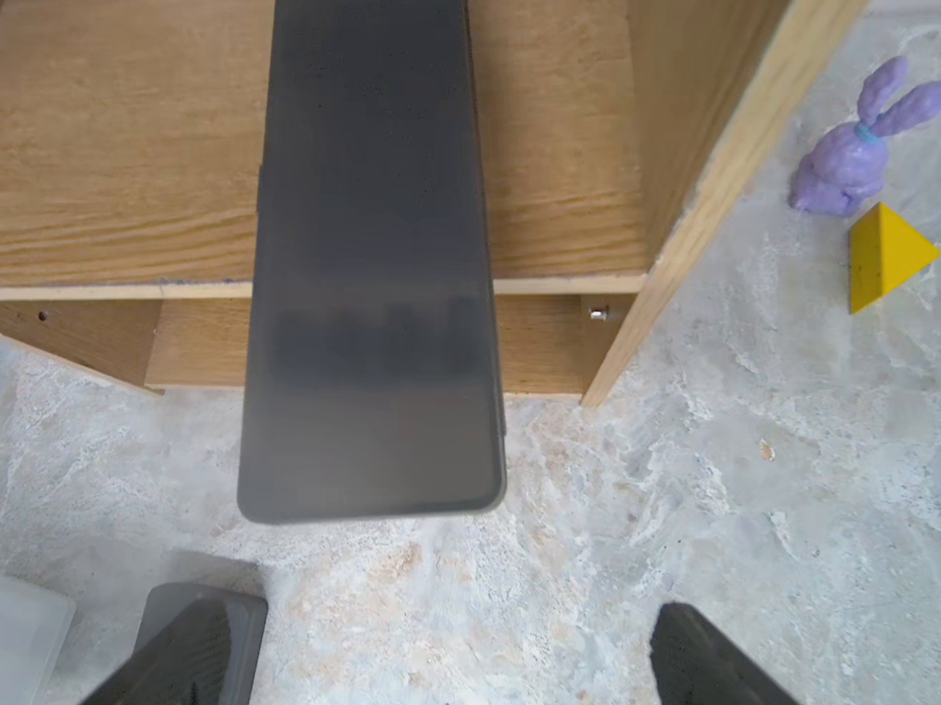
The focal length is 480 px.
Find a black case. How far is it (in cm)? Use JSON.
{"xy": [374, 379], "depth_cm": 13.1}
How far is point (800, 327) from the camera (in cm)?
30.7
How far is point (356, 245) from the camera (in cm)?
14.4
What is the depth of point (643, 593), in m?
0.277
